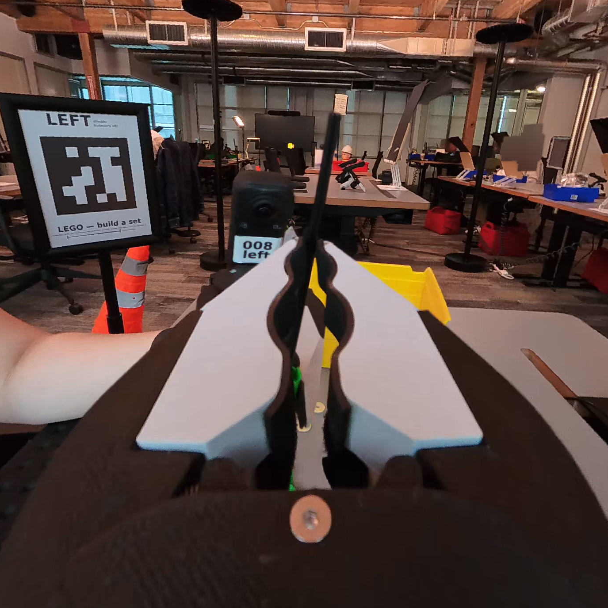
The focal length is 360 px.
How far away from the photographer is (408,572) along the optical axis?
48 millimetres

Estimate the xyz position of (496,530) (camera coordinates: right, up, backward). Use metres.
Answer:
(0.027, -0.030, -0.051)

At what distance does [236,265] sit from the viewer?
305 mm

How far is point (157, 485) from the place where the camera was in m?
0.06

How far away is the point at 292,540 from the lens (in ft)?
0.17

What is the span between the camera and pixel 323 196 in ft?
0.46

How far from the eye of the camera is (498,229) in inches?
138.35

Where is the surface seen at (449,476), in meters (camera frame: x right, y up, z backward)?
(0.024, -0.028, -0.061)

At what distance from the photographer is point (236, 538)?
0.05 m

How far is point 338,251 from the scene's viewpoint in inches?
4.71

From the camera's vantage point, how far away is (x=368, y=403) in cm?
7.2

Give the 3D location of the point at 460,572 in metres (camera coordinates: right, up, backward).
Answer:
(0.020, -0.033, -0.048)
